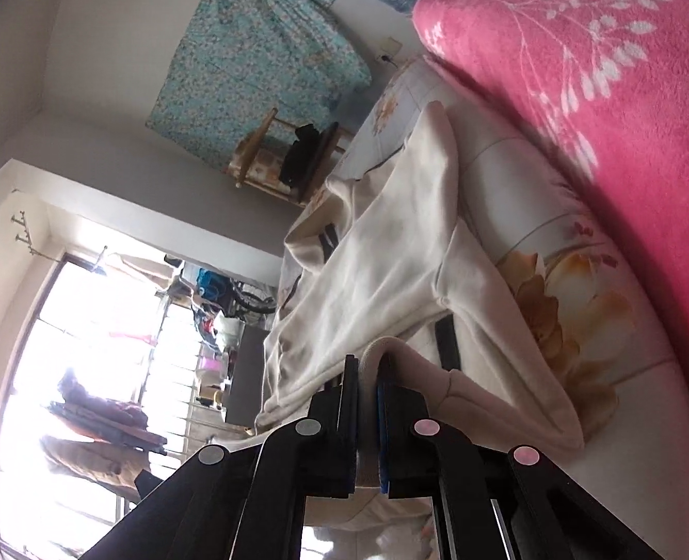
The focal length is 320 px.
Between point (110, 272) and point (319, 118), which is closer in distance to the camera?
point (319, 118)

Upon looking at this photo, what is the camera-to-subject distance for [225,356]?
162.8 cm

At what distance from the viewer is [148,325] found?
2.477 m

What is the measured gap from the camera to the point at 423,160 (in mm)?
259

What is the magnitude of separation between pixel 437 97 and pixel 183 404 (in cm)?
284.4

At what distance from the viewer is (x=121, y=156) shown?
162.0cm

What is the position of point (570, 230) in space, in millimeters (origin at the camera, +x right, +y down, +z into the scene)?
(122, -28, 139)

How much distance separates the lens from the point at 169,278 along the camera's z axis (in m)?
2.437

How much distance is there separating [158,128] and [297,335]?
2.165m

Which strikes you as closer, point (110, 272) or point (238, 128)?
point (238, 128)

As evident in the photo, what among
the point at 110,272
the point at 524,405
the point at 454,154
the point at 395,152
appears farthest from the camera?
the point at 110,272

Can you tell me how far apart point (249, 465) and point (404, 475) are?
40 mm

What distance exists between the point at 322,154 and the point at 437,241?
4.039 ft

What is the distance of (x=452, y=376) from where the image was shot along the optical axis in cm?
11.3

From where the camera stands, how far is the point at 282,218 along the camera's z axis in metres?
2.044

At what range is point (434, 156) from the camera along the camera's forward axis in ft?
0.809

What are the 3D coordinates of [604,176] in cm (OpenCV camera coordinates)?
(13.2, -5.5, 11.5)

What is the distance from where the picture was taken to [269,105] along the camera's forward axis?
171.3 cm

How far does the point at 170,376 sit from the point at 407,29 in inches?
123.28

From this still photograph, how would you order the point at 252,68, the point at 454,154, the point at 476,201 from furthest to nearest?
the point at 252,68 → the point at 454,154 → the point at 476,201

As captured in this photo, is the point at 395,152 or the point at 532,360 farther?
the point at 395,152

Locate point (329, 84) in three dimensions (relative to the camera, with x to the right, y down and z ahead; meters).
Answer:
(-0.115, -1.158, 1.623)

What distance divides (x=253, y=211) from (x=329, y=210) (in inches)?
65.27
